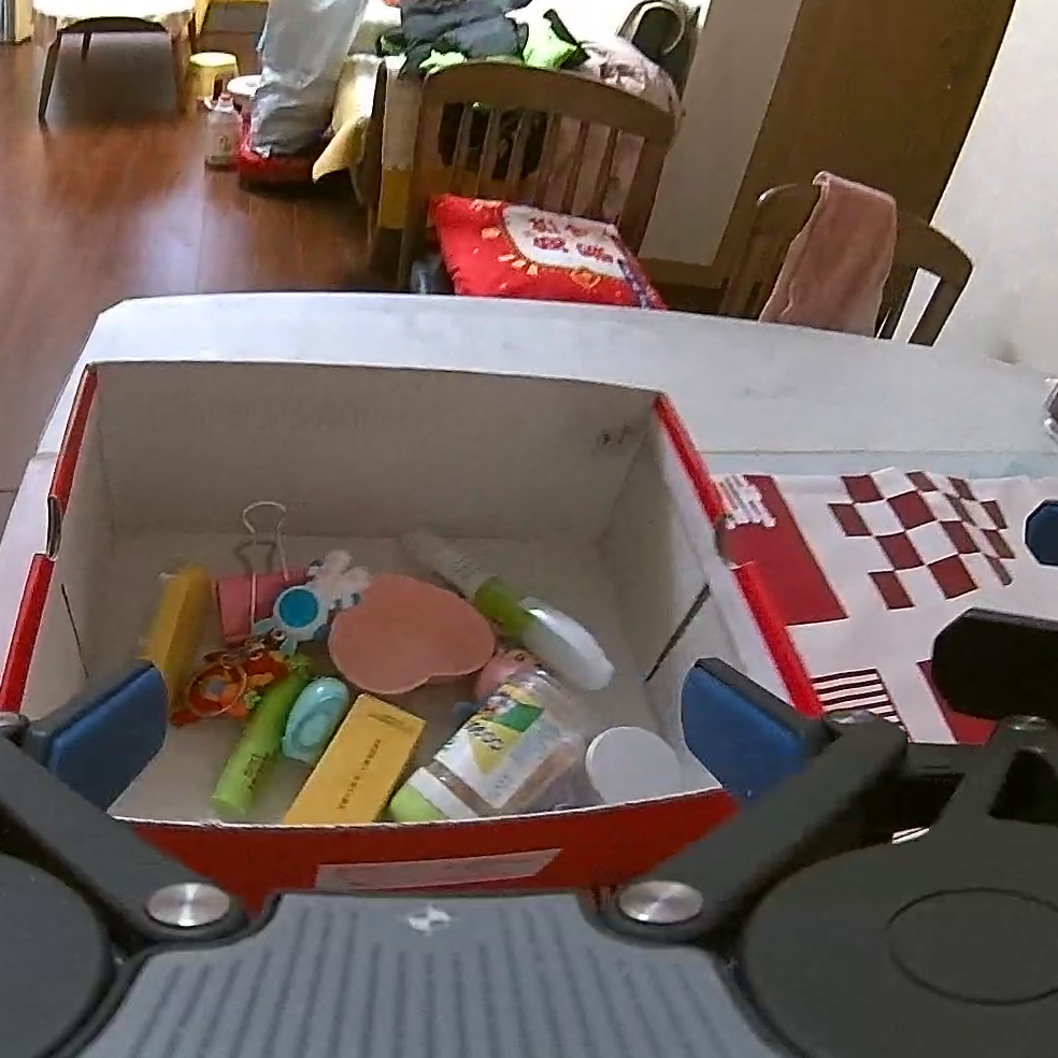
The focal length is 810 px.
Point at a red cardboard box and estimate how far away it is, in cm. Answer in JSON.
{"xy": [369, 447], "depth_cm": 39.2}
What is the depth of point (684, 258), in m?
2.396
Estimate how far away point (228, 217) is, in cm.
228.7
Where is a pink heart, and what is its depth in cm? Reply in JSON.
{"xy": [412, 638], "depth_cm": 35.9}
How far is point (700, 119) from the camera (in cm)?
205.6
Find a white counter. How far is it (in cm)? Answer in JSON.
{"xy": [812, 383], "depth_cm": 64.8}
